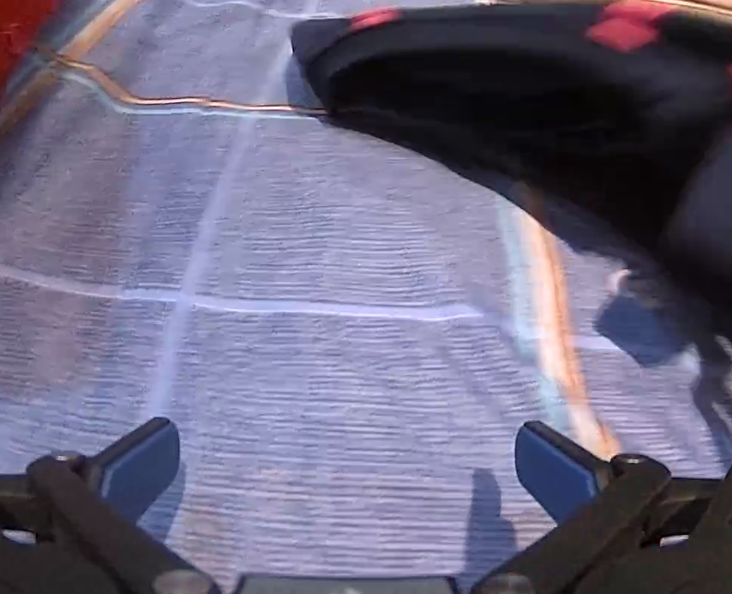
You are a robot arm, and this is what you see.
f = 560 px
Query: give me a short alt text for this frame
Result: Open gripper over a bluish striped cloth with a dark item with red patches lying at the upper right.
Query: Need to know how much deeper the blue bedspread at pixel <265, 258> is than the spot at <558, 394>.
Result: 4.1 centimeters
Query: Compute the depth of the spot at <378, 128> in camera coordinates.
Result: 33.3 centimeters
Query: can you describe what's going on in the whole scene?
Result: A two-fingered gripper is open above a bluish-purple fabric surface crossed by pale and orange-brown lines. A black item with red patches lies across the upper right, and there's a bit of red in the top left corner. Nothing is held between the fingers.
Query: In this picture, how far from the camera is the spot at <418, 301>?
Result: 24.4 centimeters
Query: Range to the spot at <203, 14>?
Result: 41.4 centimeters
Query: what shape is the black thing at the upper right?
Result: It's an elongated shape that narrows to a blunt end on the left and widens toward the right.
